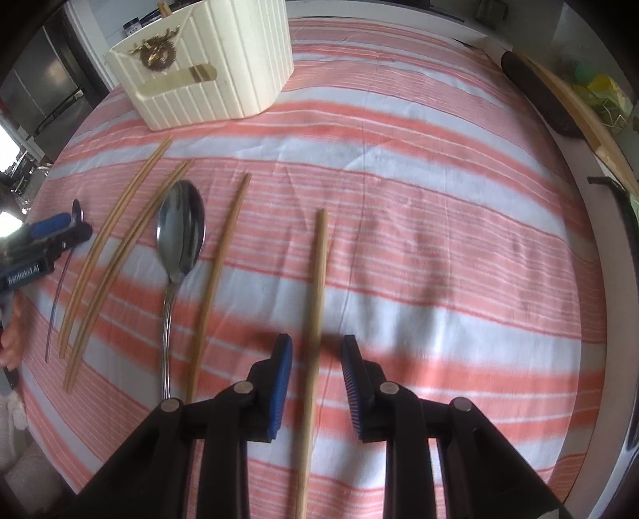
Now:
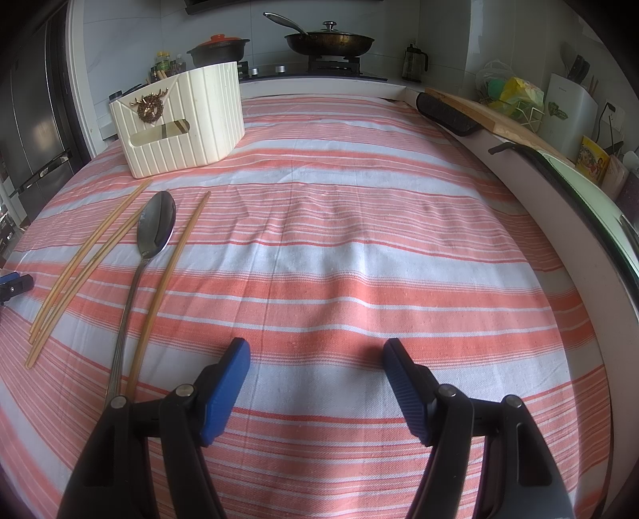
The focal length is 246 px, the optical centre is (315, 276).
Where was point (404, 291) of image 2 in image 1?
[469, 375]
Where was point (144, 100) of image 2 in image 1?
[147, 44]
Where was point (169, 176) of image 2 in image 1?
[194, 133]
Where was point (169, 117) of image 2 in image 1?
[186, 62]
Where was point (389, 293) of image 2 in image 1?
[455, 377]
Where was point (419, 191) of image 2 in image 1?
[512, 216]
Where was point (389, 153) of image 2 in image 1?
[481, 137]
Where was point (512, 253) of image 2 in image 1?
[573, 326]
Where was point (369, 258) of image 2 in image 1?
[447, 331]
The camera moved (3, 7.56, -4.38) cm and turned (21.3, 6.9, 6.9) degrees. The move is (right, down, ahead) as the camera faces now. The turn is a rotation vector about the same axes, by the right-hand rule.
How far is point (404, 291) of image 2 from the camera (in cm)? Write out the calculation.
Match in image 1: (469, 375)
Lens distortion: too large to triangulate
Depth ≈ 13.9 cm
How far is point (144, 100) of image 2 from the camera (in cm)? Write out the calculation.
Match in image 1: (147, 44)
Lens distortion: too large to triangulate
Depth ≈ 17.1 cm
